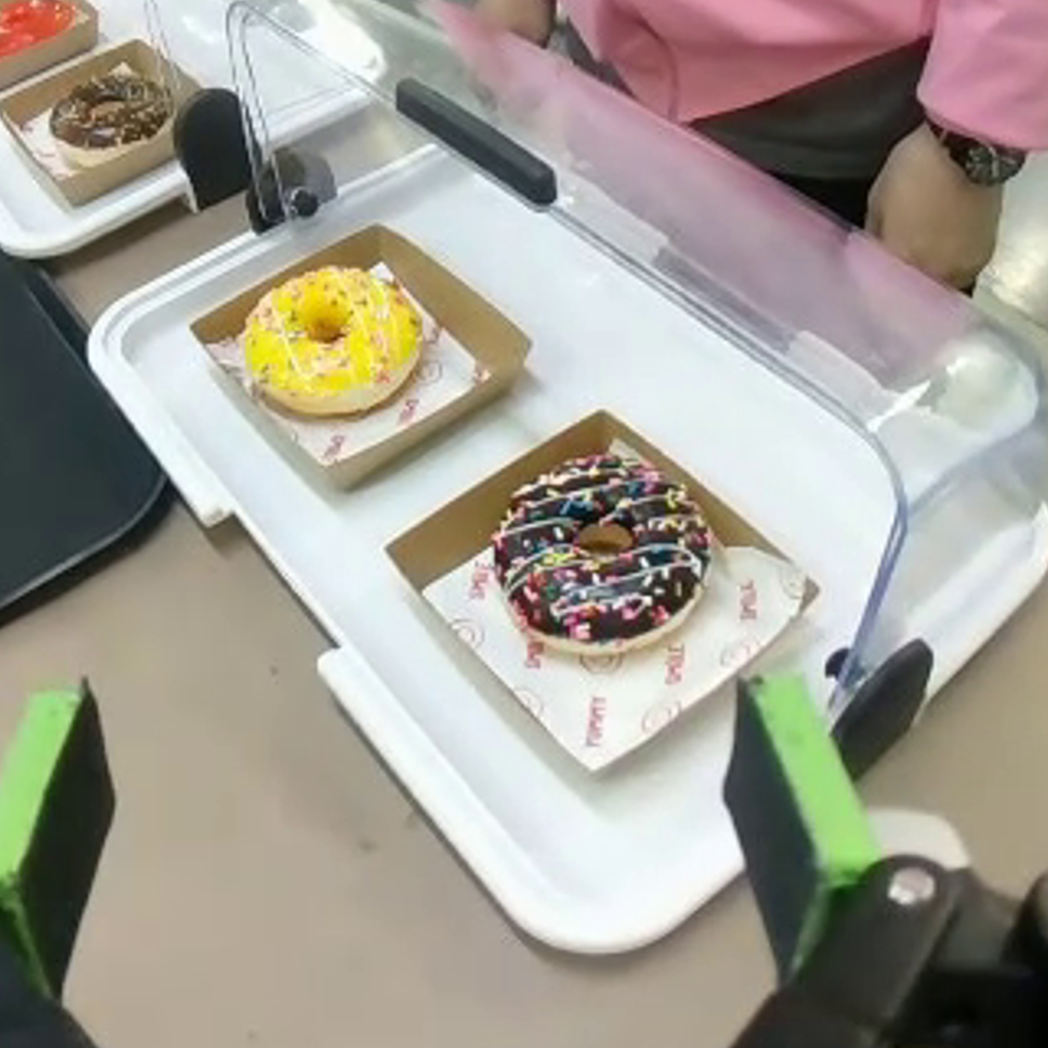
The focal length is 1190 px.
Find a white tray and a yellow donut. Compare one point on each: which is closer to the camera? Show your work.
White tray: pixel (525, 817), depth: about 43.2 cm
Yellow donut: pixel (329, 342), depth: about 63.2 cm
Compare the depths: 43.2 < 63.2
Answer: white tray
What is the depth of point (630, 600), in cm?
46.1
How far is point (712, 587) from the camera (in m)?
0.469
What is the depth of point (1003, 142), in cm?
53.1
